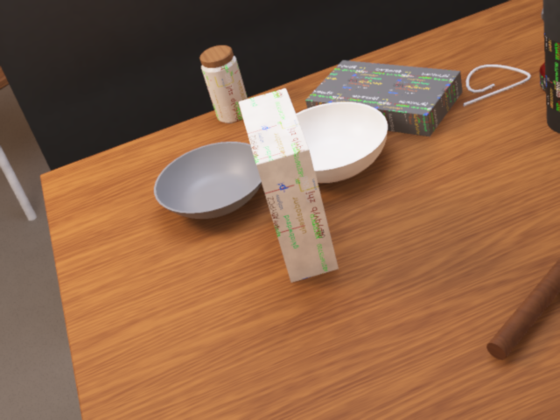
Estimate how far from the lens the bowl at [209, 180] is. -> About 4.4 ft.
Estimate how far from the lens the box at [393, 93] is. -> About 4.5 ft.
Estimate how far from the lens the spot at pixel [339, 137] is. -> About 4.4 ft.
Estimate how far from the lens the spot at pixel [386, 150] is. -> About 4.3 ft.
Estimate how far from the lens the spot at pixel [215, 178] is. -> About 4.4 ft.
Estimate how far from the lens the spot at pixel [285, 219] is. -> About 3.5 ft.
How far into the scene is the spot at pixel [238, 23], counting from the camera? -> About 5.7 ft.
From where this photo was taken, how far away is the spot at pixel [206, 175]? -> About 4.4 ft.
